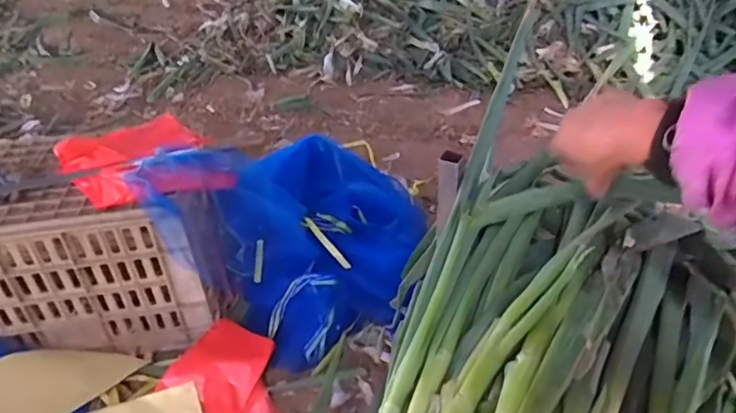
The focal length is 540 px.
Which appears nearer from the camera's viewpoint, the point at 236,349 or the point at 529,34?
the point at 236,349

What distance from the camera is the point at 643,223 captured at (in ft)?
1.87

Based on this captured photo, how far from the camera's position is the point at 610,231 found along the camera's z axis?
568 mm

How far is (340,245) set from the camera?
1.03m

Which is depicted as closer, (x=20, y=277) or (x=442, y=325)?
(x=442, y=325)

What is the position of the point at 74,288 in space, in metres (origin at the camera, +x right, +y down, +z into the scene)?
(-0.485, 0.136, 0.891)

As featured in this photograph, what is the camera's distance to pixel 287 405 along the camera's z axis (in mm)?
896

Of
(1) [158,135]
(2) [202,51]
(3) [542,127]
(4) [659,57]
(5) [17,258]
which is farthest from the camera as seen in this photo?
(2) [202,51]

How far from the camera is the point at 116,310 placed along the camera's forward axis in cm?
93.3

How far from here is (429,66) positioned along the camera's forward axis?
1.98 meters

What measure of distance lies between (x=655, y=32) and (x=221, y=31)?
164.0 cm

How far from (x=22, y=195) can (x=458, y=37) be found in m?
1.60

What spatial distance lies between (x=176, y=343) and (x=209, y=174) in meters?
0.33

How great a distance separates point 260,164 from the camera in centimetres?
100.1

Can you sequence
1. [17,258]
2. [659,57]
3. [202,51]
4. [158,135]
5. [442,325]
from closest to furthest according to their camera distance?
[442,325] → [17,258] → [158,135] → [659,57] → [202,51]

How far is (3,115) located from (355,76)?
3.918 feet

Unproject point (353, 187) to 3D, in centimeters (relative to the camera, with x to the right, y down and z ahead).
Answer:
(-3.2, -4.1, 114.2)

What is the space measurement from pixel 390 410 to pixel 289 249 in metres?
0.54

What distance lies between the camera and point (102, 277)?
0.89 metres

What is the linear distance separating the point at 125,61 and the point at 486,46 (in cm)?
143.7

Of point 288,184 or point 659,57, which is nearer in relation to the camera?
point 288,184

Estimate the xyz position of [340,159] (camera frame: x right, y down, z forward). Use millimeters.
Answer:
(-62, -105, 1213)

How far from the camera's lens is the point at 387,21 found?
2121 millimetres
